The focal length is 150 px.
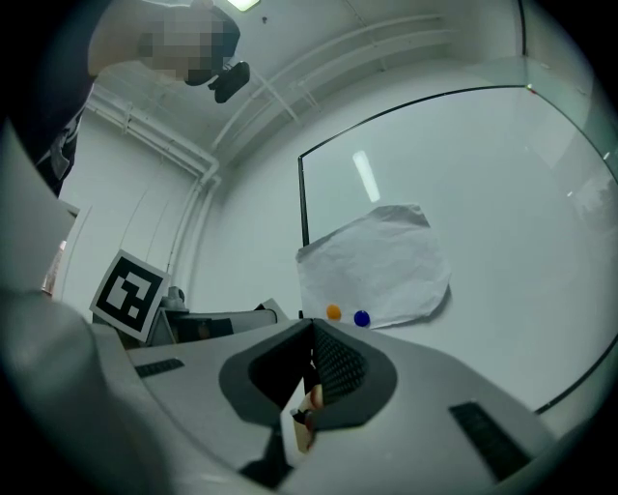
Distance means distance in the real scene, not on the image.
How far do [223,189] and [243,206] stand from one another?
1017mm

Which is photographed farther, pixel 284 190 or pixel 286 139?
pixel 286 139

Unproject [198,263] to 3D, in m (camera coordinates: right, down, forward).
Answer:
(-1.327, 0.169, 1.447)

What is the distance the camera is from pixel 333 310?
0.28 meters

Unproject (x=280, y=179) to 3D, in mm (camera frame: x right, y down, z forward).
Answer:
(-281, -633, 1225)

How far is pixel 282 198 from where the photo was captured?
1102 millimetres

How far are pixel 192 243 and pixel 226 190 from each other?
1.11 metres

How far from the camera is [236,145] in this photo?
1813 millimetres

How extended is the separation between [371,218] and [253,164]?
2.15 meters

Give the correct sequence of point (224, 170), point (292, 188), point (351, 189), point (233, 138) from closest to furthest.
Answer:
1. point (351, 189)
2. point (292, 188)
3. point (233, 138)
4. point (224, 170)

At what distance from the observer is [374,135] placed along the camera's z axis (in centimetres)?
37.1

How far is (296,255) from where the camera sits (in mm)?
372

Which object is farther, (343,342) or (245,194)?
(245,194)

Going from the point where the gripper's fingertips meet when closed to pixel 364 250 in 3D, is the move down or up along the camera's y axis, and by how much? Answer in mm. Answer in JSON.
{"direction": "up", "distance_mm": 49}

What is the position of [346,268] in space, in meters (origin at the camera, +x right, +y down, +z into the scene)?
(0.072, 0.040, 0.296)

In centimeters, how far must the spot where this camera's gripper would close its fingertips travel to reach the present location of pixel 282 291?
73.4

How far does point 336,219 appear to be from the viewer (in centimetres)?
35.5

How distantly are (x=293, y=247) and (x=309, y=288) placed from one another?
0.55m

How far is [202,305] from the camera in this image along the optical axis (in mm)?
1336

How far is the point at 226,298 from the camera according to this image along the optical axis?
110.7 centimetres

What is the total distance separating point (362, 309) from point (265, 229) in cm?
98.6

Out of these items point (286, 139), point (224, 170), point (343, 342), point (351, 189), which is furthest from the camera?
point (224, 170)

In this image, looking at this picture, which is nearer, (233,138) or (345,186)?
(345,186)

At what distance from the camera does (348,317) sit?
27.0 centimetres

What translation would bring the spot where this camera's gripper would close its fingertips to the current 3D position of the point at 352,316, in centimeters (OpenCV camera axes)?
(8.8, 8.0, 15.8)

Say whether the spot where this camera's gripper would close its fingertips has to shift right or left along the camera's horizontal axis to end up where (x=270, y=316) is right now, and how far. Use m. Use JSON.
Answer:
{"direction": "left", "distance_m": 0.042}

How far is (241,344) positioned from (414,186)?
1.244ft
